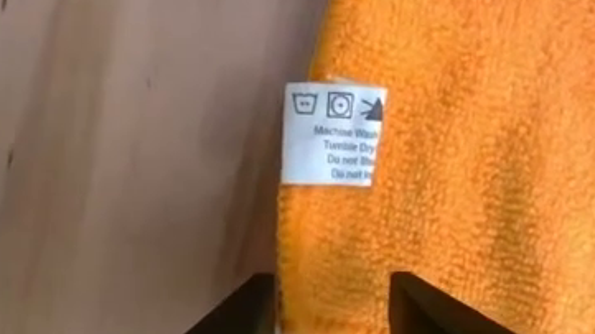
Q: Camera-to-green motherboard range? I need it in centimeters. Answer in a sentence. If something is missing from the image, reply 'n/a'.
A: n/a
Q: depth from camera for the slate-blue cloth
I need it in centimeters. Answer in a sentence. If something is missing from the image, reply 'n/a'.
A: n/a
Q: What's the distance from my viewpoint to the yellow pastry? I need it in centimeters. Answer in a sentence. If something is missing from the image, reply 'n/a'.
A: n/a
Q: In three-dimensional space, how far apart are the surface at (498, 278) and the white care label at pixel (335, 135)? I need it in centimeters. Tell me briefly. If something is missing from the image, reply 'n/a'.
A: Somewhere around 4.4 centimeters.
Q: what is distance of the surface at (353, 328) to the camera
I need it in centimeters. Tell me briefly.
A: 10.4 centimeters or so.
